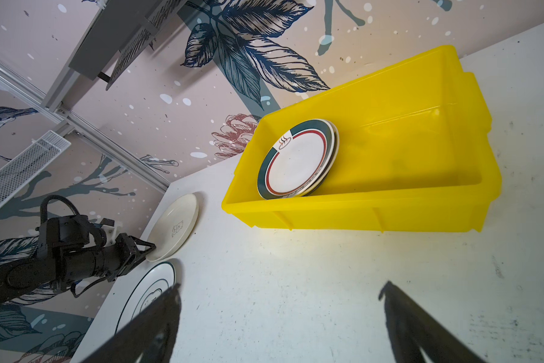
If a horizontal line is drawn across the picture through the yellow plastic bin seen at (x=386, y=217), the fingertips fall below it.
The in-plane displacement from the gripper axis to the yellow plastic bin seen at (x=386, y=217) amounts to 130 mm right and 66 mm down.
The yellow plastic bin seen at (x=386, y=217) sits 204 mm from the gripper's fingertips.
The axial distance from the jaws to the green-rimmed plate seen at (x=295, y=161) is 313 mm.
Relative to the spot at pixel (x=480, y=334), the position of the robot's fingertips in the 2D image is higher.
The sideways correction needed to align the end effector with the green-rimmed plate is 29 mm right.
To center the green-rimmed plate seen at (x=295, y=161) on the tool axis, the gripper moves 29 mm right and 65 mm down.
